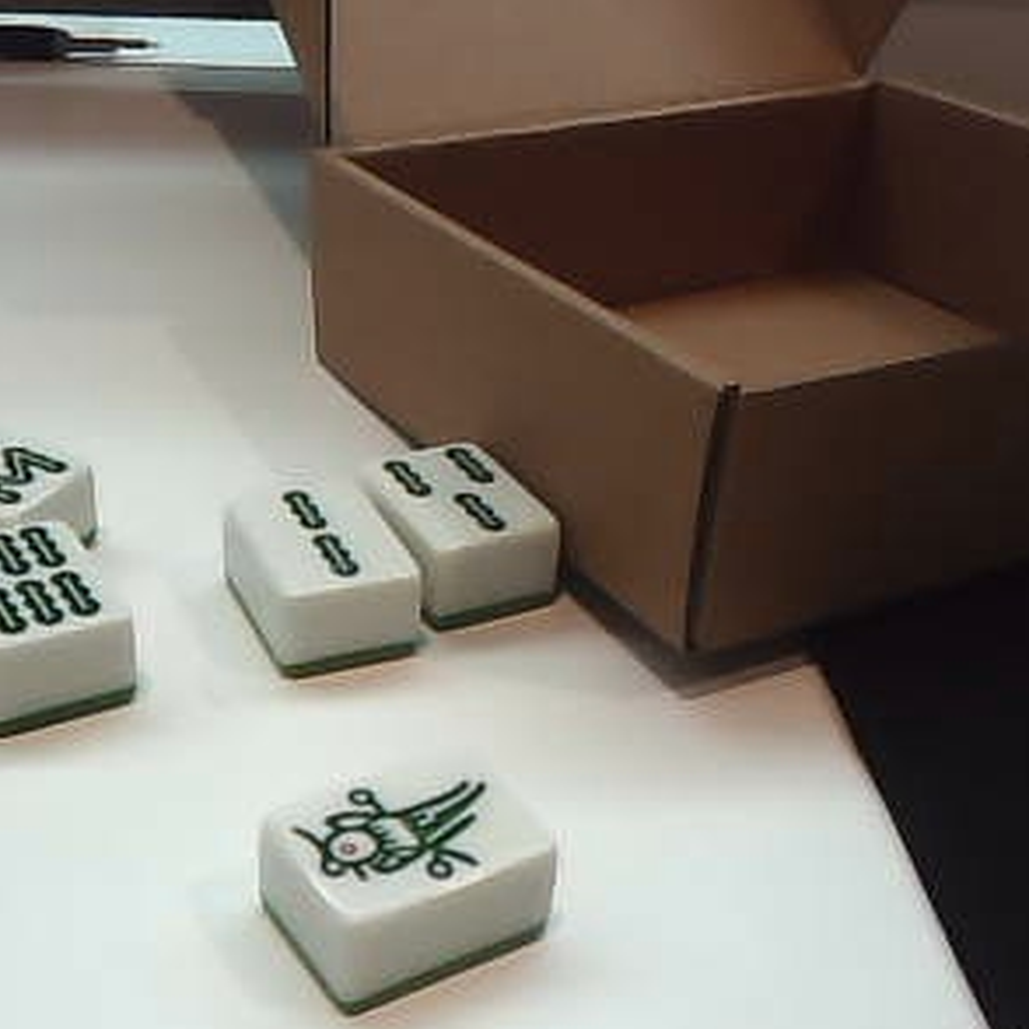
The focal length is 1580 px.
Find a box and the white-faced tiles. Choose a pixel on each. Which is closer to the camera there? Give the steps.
Box: pixel (852, 372), depth ≈ 30.6 cm
White-faced tiles: pixel (404, 887), depth ≈ 26.0 cm
Comparison: 26.0 < 30.6
Answer: white-faced tiles
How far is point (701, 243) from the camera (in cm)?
49.7
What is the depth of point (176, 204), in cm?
55.9
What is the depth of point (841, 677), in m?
0.34
